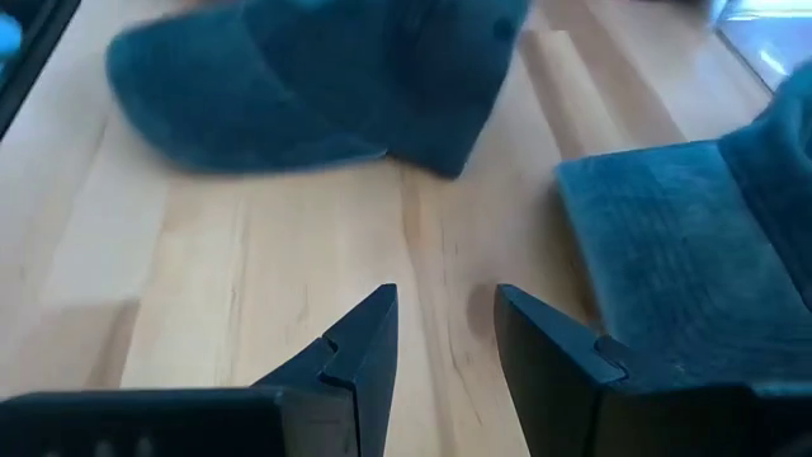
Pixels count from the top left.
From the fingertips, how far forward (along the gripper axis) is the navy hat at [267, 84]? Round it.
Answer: 12 cm
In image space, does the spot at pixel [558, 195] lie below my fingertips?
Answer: no
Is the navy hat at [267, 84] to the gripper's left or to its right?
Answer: left
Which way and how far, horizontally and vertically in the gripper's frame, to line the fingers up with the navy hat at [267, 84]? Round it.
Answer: left: 8 cm, up: 5 cm
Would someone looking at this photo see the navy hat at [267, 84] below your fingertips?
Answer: no
